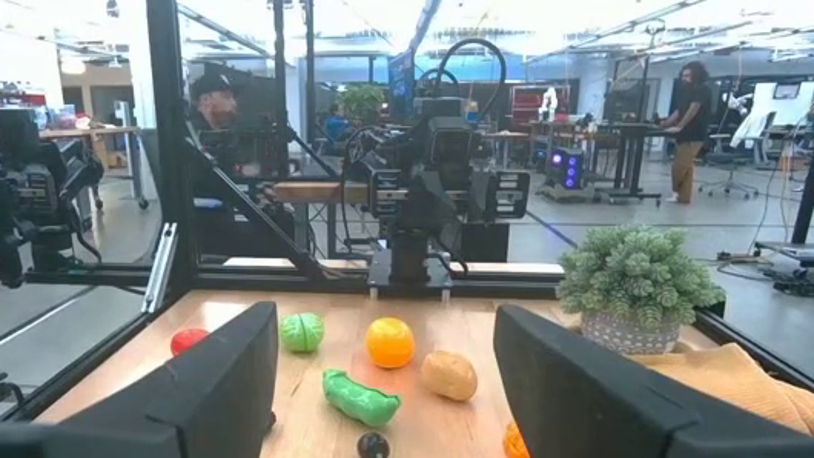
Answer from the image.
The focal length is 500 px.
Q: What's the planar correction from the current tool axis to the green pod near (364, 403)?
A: Move the gripper 0.012 metres to the right and 0.218 metres down.
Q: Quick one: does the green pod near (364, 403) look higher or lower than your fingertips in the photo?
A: The green pod near (364, 403) is lower in the photo.
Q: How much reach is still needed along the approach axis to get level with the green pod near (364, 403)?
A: 0.263 metres or so.
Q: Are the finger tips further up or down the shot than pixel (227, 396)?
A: In the shot, the finger tips appear further up.
